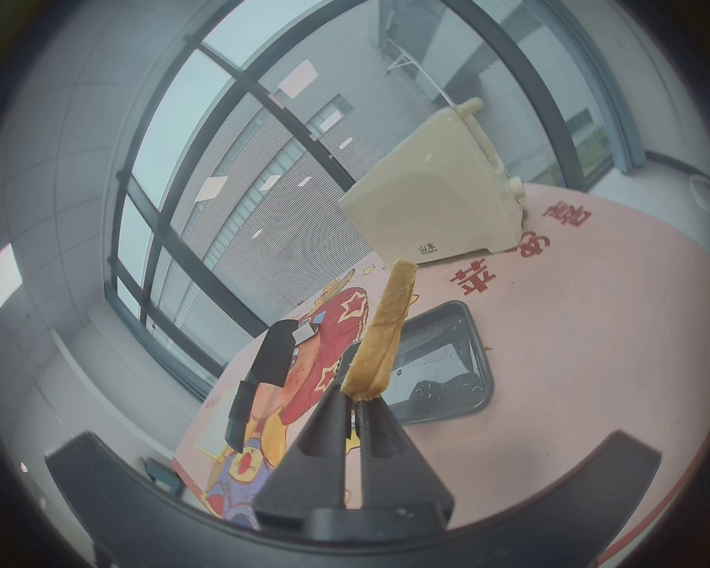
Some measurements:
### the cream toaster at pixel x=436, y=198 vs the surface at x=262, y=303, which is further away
surface at x=262, y=303

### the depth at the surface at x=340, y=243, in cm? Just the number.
125.9

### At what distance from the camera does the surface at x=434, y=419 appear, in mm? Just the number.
116

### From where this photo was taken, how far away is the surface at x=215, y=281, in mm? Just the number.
1522

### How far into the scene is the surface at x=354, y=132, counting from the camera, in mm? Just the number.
924

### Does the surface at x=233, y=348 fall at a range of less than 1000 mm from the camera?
Nope

